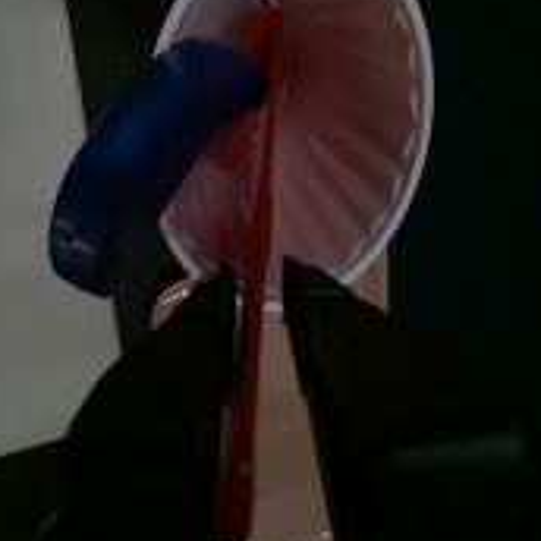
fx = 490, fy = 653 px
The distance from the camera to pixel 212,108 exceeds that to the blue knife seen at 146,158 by 2 centimetres.
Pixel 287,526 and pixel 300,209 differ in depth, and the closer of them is pixel 300,209.
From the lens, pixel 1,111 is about 23 centimetres away.
